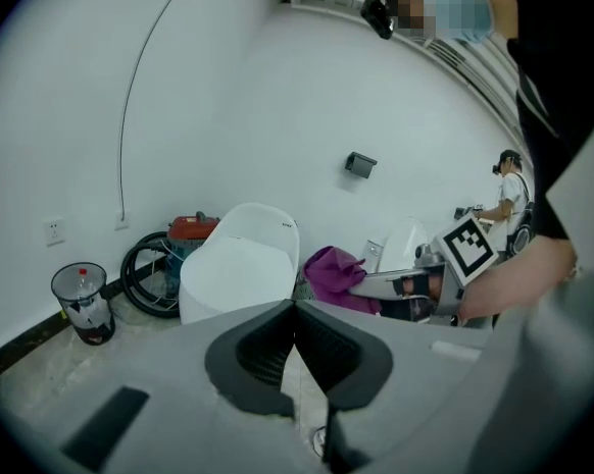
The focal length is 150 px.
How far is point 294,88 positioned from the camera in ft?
2.708

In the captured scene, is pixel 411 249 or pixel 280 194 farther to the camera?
pixel 280 194

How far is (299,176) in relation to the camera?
100.1 centimetres

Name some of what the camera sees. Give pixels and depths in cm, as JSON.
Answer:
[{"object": "toilet", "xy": [235, 268], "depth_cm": 47.9}]

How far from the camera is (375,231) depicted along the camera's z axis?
42.40 inches

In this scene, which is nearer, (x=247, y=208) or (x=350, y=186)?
(x=247, y=208)

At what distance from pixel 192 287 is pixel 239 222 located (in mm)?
423

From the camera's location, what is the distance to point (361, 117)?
0.866 m

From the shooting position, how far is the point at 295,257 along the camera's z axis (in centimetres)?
70.6

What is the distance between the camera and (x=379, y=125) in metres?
0.874

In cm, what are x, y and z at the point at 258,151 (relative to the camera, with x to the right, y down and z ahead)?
(-26.5, -59.6, 96.1)

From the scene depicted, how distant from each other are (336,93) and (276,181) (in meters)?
0.794

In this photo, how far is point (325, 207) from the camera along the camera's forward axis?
3.438 feet

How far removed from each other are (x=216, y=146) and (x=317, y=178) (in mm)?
786

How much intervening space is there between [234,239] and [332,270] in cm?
54.7

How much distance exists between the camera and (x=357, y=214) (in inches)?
41.37

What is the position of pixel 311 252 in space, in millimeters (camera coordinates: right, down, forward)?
(109, 113, 1130)
